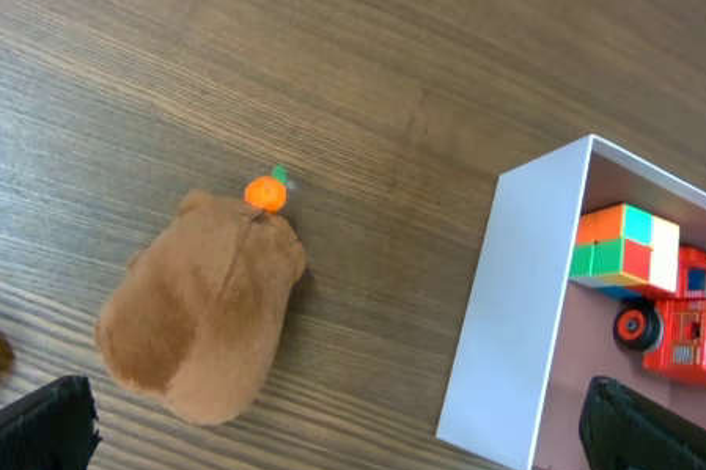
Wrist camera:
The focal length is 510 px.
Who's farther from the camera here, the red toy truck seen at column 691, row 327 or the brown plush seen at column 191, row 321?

Between the red toy truck seen at column 691, row 327 and the brown plush seen at column 191, row 321, the object deeper in the scene is the red toy truck.

